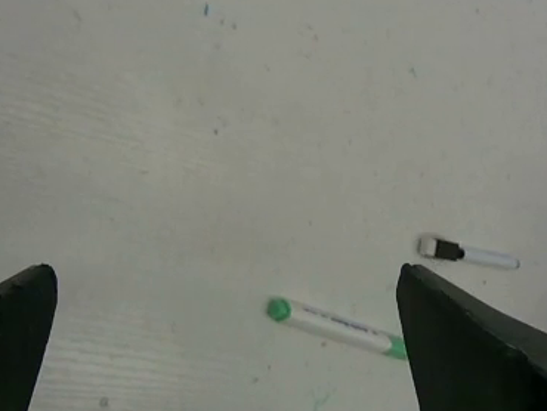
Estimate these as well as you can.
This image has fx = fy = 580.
depth from camera for pixel <320, 349>
A) 17.4 centimeters
B) 12.2 centimeters
C) 35.2 centimeters
D) 24.7 centimeters
Answer:
C)
What is the depth value of pixel <129, 260>?
A) 28.0 centimeters
B) 6.3 centimeters
C) 3.0 centimeters
D) 13.3 centimeters
Answer:
A)
Based on this photo, what's the distance between pixel <320, 349> and pixel <129, 260>?
A) 13.5 centimeters
B) 7.8 centimeters
Answer:
A)
From the camera's point of view, which is nearer: pixel <212, 150> or pixel <427, 308>?
A) pixel <427, 308>
B) pixel <212, 150>
Answer:
A)
